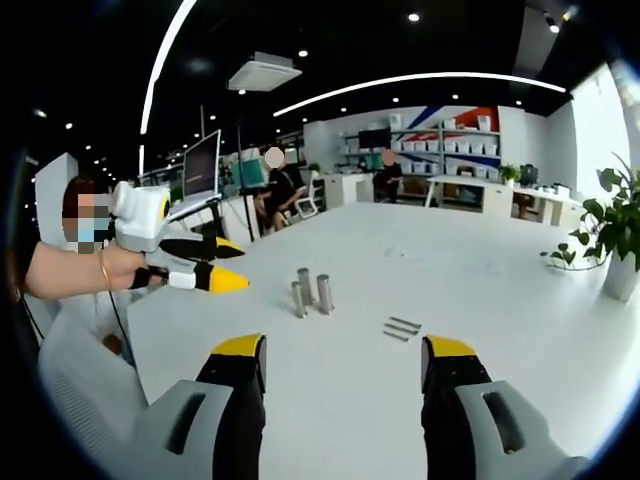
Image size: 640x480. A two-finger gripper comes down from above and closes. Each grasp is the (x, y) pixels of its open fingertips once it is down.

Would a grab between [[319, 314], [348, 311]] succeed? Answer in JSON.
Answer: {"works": false, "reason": "misses"}

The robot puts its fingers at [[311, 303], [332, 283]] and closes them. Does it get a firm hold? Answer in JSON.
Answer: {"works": true}

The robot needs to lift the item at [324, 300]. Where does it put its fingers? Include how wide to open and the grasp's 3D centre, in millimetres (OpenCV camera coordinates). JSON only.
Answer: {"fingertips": [[312, 295], [337, 292]], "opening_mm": 40, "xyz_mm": [-13, 79, 333]}

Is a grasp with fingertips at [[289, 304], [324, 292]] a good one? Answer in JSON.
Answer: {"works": false, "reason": "slips"}

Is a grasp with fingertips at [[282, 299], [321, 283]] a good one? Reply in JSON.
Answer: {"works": true}

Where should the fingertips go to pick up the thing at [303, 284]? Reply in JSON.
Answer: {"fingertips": [[285, 295], [318, 285]]}

